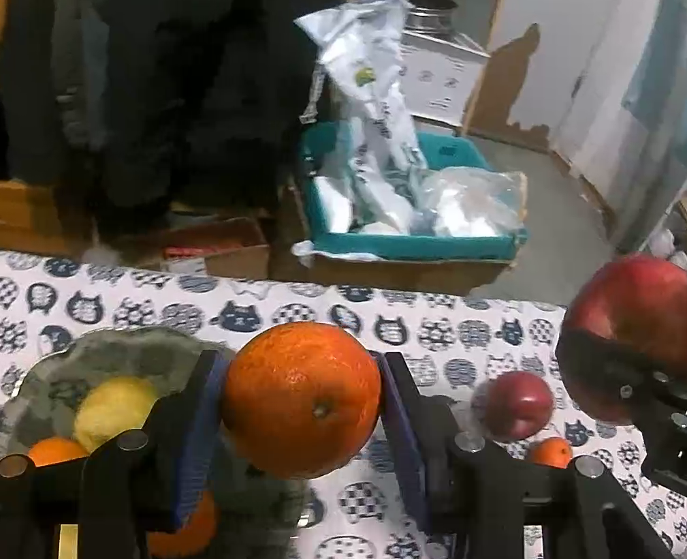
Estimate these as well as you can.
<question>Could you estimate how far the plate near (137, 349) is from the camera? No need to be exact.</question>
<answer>34 cm.</answer>
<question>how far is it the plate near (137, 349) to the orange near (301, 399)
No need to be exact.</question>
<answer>30 cm.</answer>
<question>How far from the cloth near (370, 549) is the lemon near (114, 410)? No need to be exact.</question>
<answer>21 cm.</answer>
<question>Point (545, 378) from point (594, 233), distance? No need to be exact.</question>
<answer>131 cm.</answer>
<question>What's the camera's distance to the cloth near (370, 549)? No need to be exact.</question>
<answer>26 cm.</answer>
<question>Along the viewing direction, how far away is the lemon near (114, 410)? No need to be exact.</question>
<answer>25 cm.</answer>
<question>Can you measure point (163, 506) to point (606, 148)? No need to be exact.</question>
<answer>200 cm.</answer>
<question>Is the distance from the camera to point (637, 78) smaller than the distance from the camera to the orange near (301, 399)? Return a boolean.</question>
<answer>False</answer>
